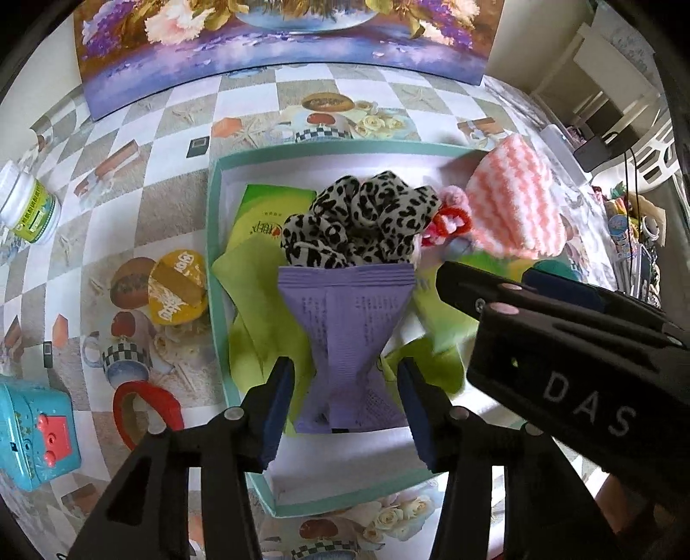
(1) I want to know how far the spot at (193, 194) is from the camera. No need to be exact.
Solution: 17 centimeters.
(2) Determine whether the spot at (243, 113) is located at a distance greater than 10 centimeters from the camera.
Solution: Yes.
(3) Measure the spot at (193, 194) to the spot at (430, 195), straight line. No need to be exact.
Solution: 17 centimeters.
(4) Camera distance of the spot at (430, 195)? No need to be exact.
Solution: 12 centimeters.
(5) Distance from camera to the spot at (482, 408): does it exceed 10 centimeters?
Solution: Yes.
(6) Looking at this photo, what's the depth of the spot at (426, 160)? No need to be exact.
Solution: 20 centimeters.
